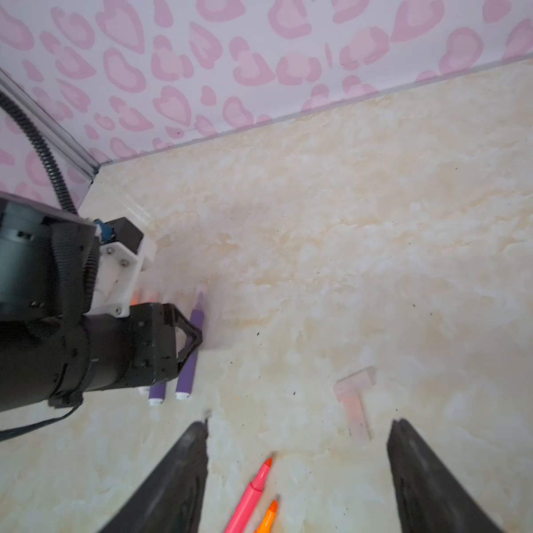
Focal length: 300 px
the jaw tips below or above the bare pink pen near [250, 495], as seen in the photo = above
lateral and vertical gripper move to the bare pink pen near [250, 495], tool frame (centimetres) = left 4 and down 20
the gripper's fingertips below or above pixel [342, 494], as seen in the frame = above
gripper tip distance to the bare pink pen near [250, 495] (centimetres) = 22
